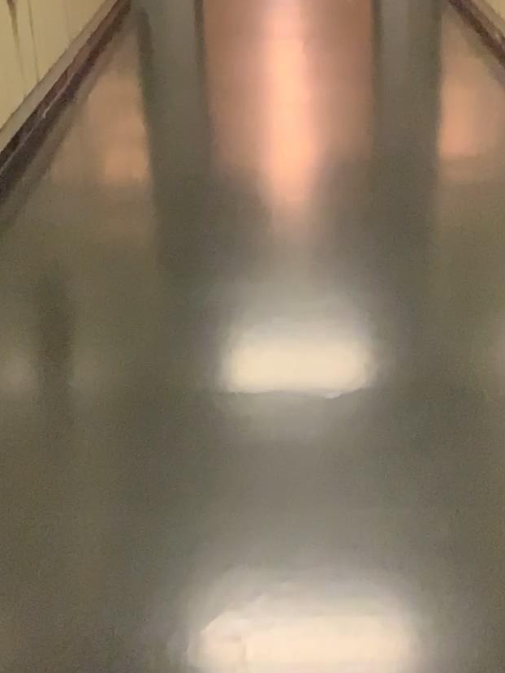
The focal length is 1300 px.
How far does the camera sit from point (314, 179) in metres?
4.91

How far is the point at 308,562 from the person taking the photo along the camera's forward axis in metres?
2.52

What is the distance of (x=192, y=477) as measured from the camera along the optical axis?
284 cm

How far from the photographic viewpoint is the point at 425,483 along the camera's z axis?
278cm

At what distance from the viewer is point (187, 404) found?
3.18 m

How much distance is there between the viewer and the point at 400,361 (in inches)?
132

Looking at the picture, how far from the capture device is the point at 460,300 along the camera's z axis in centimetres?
373

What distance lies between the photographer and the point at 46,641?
232 centimetres
